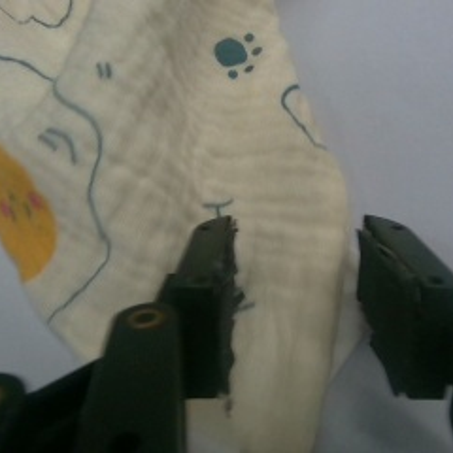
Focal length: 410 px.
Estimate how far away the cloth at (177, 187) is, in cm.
11.2
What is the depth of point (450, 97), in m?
0.139
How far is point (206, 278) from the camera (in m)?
0.075
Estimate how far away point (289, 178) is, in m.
0.105
